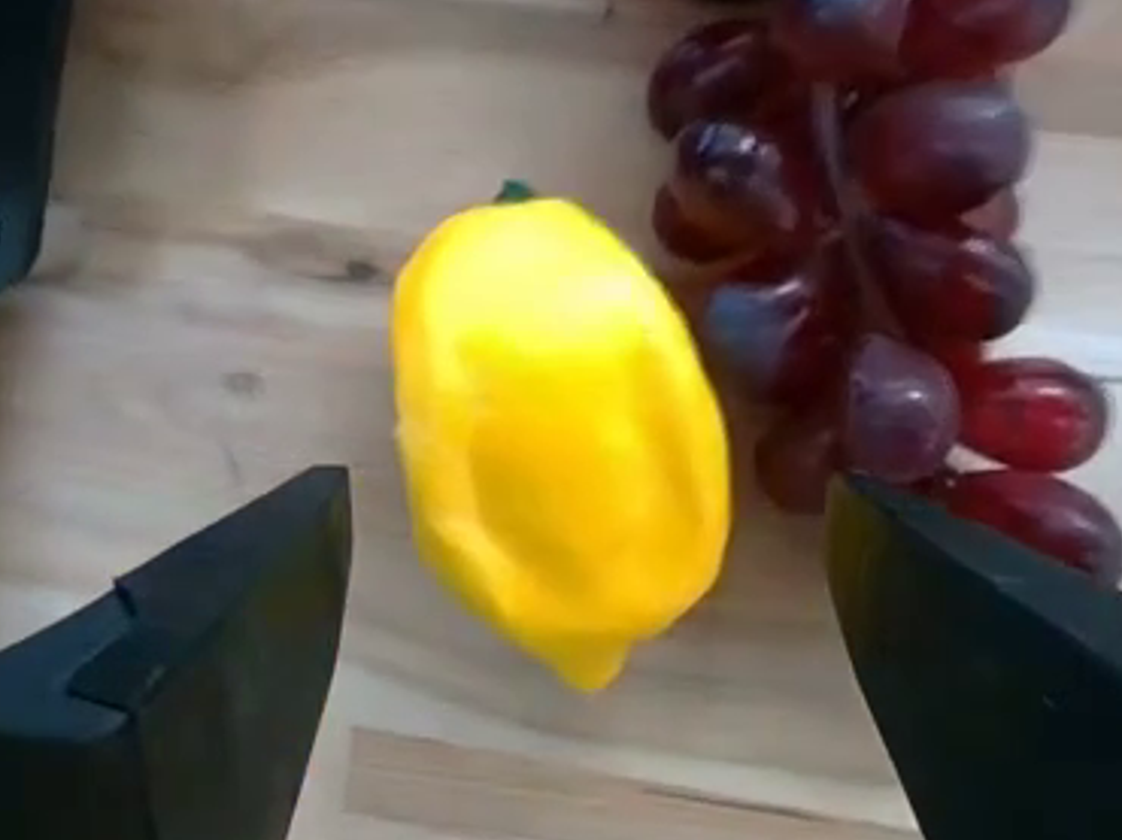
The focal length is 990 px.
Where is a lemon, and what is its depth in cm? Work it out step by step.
Location: (562, 435)
Endpoints: (403, 268), (699, 598)
Size in pixels = √((699 − 403)² + (598 − 268)²) = 443 px
Actual size ≈ 6.1 cm
Distance from the camera = focal length × actual size ÷ size in pixels = 990 × 6.1 ÷ 443 = 13.6 cm
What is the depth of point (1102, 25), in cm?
15.8
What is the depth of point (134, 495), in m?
0.180
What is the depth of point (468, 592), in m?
0.133
